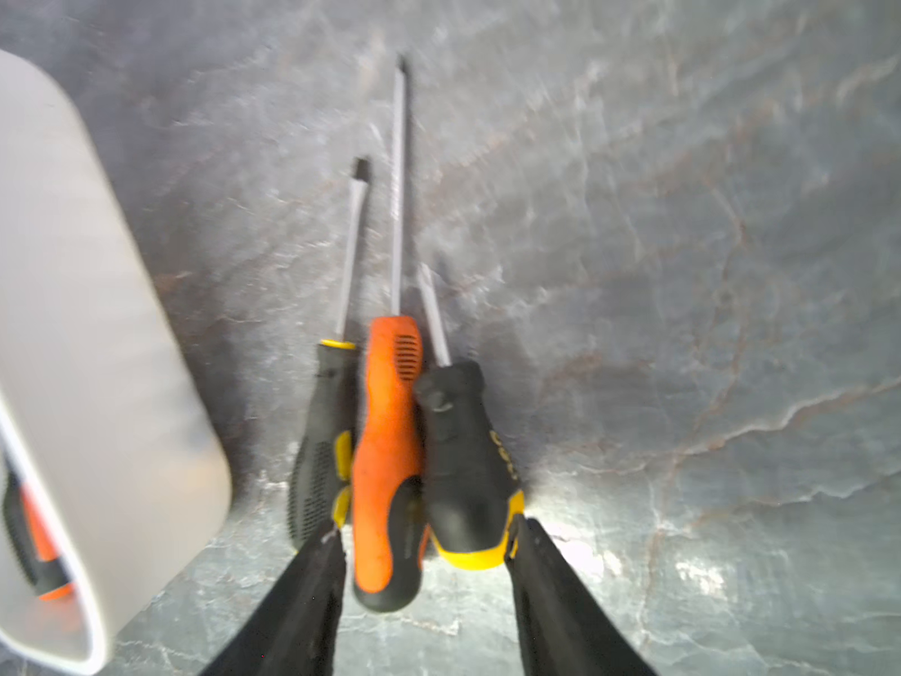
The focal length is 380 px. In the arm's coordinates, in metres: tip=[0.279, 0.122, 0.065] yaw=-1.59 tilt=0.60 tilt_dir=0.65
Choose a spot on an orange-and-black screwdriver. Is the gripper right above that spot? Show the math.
Orange-and-black screwdriver: pixel (389, 519)
Where the gripper would land: (459, 501)
Error right in the image ~ -0.027 m
Error up in the image ~ -0.012 m
Image right, in the arm's axes = (cos(yaw), sin(yaw)) = (cos(-1.59), sin(-1.59)) = (-0.019, -1.000)
Image up, in the arm's axes = (-sin(yaw), cos(yaw)) = (1.000, -0.019)
Move = error right * image right + error up * image up = -0.027 * (-0.019, -1.000) + (-0.012) * (1.000, -0.019) = (-0.011, 0.027) m
New position = tip + move = (0.279, 0.122) + (-0.011, 0.027) = (0.268, 0.149) m
Distance to move = sqrt((-0.011)**2 + 0.027**2) = 0.029 m
Lined up (within 0.02 m)? 0.029 >= 0.02, so no
